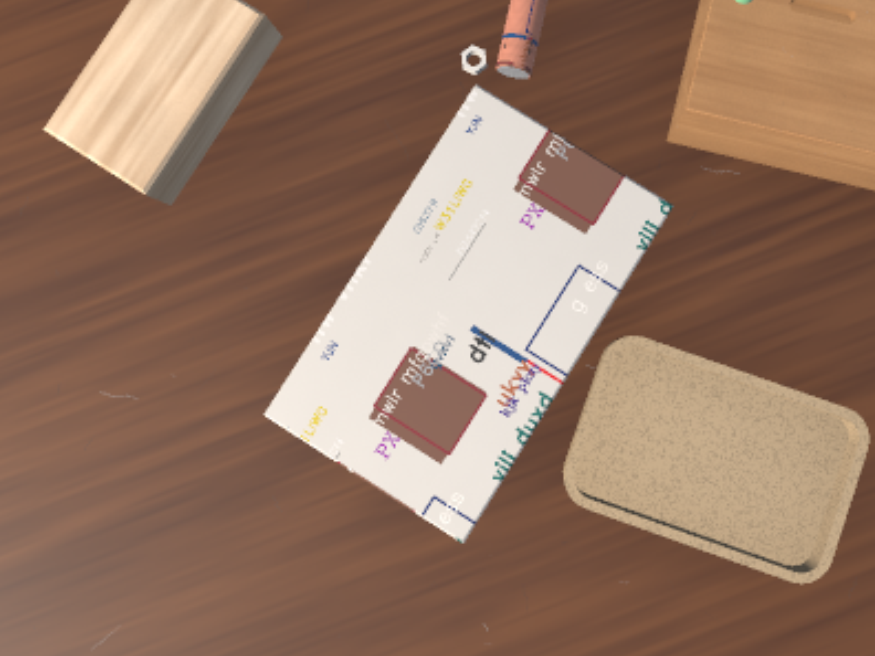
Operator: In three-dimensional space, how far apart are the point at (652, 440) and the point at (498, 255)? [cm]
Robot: 10.1
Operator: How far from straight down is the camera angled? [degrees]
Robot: 6
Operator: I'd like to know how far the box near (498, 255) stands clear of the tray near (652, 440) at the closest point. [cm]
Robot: 0.9
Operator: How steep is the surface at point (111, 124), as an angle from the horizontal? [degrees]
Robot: 0
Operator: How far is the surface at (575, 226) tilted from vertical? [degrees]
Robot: 90
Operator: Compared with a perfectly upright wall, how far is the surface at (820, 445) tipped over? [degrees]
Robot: 90
